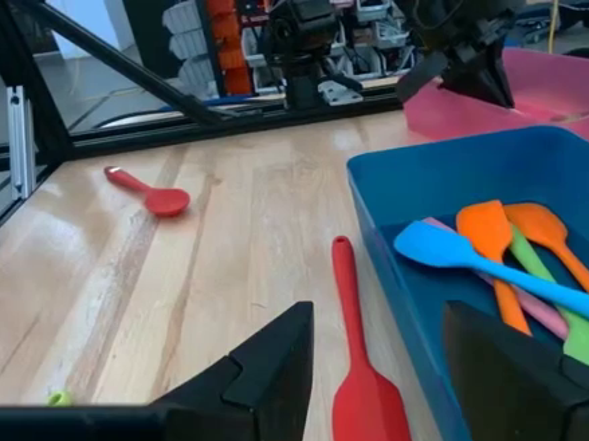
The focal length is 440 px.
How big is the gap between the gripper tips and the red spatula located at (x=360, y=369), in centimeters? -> 15.9 cm
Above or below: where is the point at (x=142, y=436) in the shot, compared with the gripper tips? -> below
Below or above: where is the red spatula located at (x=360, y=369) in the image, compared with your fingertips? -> below
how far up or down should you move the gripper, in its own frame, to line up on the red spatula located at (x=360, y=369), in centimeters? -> 10.4 cm down
